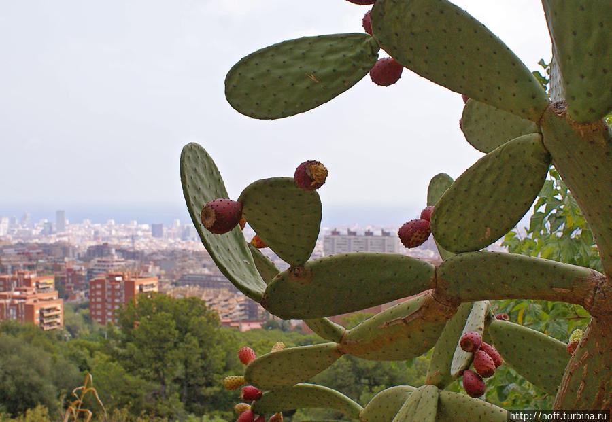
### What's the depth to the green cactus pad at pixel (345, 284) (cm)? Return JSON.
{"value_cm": 135.9}

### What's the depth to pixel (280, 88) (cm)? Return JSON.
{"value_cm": 135.1}

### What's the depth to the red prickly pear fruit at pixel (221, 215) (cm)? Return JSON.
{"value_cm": 134.0}

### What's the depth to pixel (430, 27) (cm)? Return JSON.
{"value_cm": 133.6}

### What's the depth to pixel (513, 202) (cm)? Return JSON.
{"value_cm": 134.2}

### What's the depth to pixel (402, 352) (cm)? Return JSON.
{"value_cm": 138.5}

